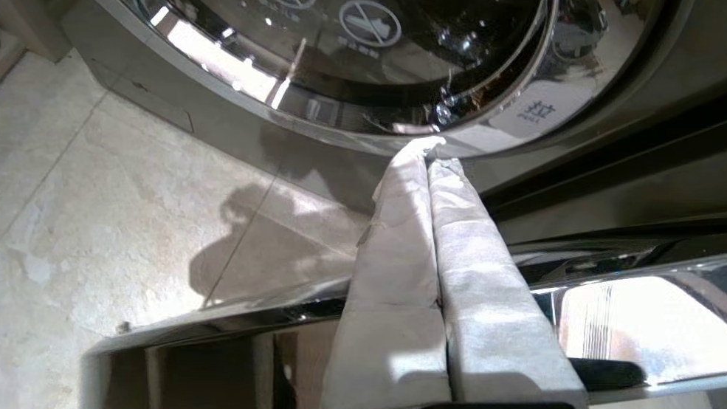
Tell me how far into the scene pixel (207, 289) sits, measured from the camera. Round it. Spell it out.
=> eighty-nine centimetres
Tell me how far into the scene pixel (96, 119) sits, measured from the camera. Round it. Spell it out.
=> ninety-one centimetres
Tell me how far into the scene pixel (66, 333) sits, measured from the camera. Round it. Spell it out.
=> eighty-three centimetres
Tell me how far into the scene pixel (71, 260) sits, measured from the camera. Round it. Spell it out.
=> eighty-five centimetres
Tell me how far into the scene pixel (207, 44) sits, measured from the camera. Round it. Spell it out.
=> fifty-three centimetres
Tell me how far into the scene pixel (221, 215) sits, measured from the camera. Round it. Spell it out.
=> ninety-two centimetres
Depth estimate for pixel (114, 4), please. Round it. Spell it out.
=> fifty-one centimetres
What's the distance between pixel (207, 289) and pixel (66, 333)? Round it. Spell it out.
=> twenty-three centimetres
